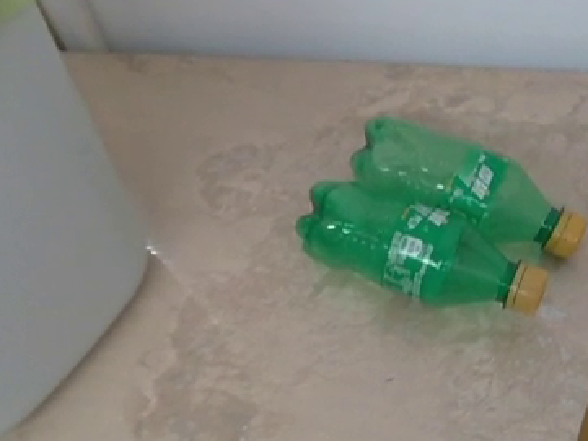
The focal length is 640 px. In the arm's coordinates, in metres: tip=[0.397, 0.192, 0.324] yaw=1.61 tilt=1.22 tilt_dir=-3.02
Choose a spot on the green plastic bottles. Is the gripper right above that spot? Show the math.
Green plastic bottles: pixel (416, 254)
Spot straight below the gripper: below the picture
Offset right in the picture ≈ 0.043 m
Offset up in the picture ≈ 0.198 m
Picture right, in the arm's axes = (cos(yaw), sin(yaw)) = (cos(1.61), sin(1.61)) = (-0.039, 0.999)
Picture up, in the arm's axes = (-sin(yaw), cos(yaw)) = (-0.999, -0.039)
Move = offset right · picture right + offset up · picture up = 0.043 · (-0.039, 0.999) + 0.198 · (-0.999, -0.039) = (-0.199, 0.035) m
Goal = tip + move = (0.397, 0.192) + (-0.199, 0.035) = (0.198, 0.227) m
Length of the move = √((-0.199)² + 0.035²) = 0.202 m
Lined up (within 0.02 m)? 0.202 ≥ 0.02, so no
